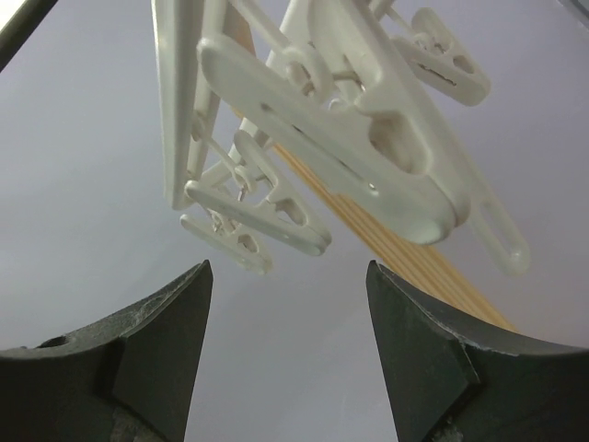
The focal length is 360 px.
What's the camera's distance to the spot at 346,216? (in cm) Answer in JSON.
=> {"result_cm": 37}
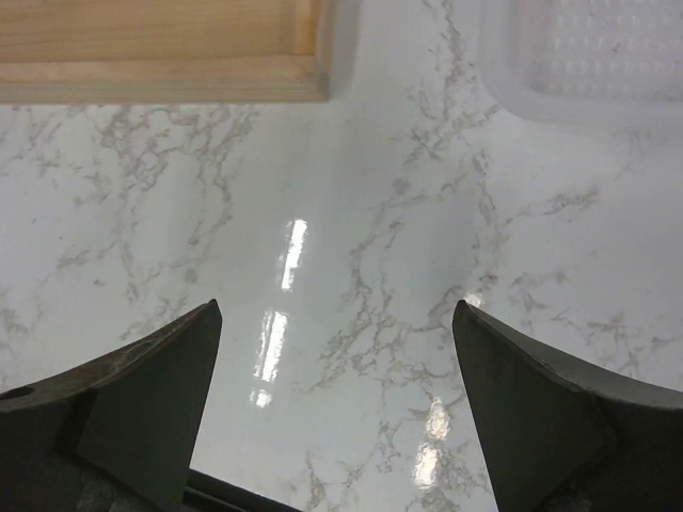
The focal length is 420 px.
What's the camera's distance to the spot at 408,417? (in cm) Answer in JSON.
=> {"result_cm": 33}
